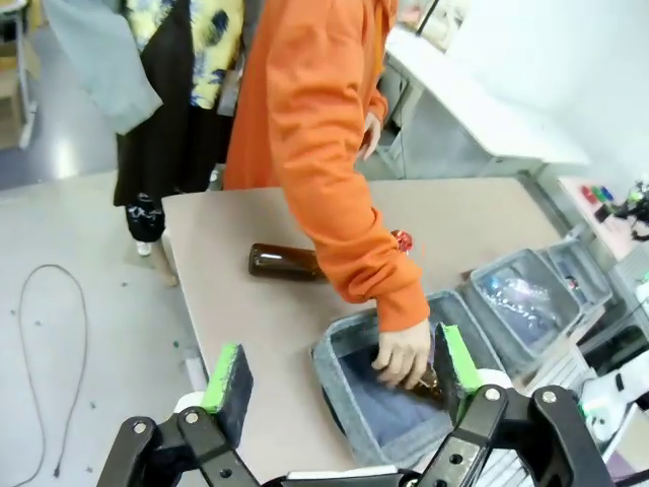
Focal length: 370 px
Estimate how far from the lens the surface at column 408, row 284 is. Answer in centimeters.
Around 49.8 centimeters.
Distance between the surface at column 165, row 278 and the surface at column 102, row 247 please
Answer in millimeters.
~328 millimeters
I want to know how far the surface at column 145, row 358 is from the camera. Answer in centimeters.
I'd estimate 119.3 centimeters.
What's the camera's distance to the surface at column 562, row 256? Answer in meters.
I'd estimate 1.018 meters.
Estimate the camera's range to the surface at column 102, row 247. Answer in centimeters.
About 138.6 centimeters.
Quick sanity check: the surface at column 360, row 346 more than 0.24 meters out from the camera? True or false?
true
